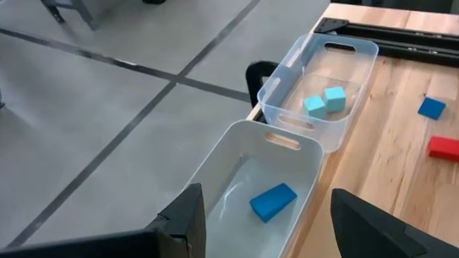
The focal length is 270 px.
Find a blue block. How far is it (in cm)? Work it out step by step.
Location: (273, 201)
Edges: (265, 191), (281, 210)
Span in the image = √((281 − 265)² + (210 − 191)²) = 25 px
True span ≈ 3.3 cm
Depth = focal length × true span / span in the image = 270 × 3.3 / 25 = 35.6 cm
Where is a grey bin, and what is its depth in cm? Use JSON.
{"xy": [221, 177], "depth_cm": 39.6}
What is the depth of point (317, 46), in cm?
52.6
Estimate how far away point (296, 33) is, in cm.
214.5
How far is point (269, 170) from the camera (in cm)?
42.1
